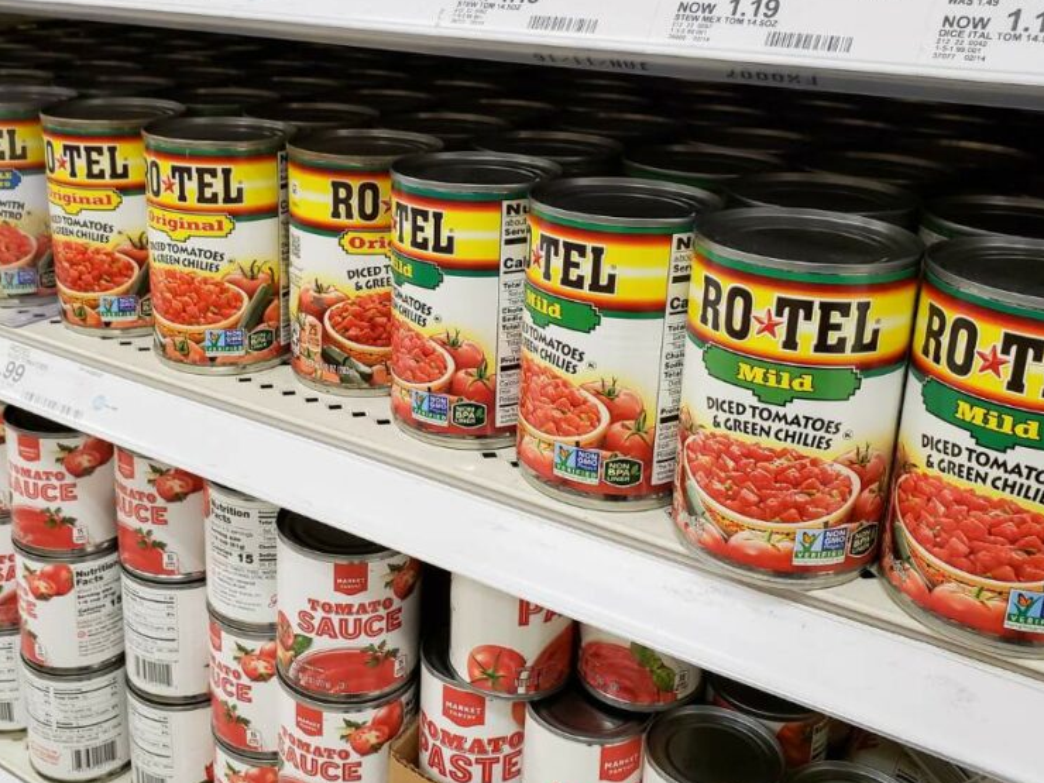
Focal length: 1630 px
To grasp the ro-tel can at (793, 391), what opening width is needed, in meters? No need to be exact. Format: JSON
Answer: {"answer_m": 0.06}
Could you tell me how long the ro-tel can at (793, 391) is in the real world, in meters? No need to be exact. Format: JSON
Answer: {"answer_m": 0.11}
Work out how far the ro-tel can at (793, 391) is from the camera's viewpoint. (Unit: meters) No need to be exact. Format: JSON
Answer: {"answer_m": 0.48}
